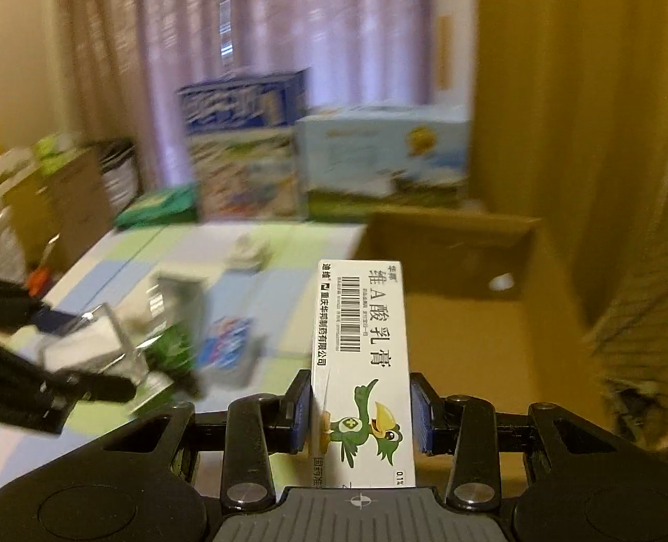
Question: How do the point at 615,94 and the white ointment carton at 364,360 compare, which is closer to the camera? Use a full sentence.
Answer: The nearer to the camera, of the point at 615,94 and the white ointment carton at 364,360, is the white ointment carton at 364,360.

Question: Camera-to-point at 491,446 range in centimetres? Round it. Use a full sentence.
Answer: The estimated depth of the point at 491,446 from the camera is 7 cm.

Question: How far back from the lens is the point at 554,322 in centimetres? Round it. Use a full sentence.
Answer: Along the camera's viewing axis, the point at 554,322 is 34 cm out.

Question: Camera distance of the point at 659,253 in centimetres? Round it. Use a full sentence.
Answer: From the viewpoint of this photo, the point at 659,253 is 60 cm away.

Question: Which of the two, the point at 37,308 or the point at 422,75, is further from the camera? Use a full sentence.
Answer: Comparing the point at 422,75 and the point at 37,308, the more distant object is the point at 422,75.

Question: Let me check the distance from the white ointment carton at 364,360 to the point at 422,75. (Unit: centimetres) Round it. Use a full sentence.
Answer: From the white ointment carton at 364,360 to the point at 422,75 it is 149 cm.

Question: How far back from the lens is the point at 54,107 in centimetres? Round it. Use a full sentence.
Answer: Seen from the camera, the point at 54,107 lies at a depth of 159 cm.

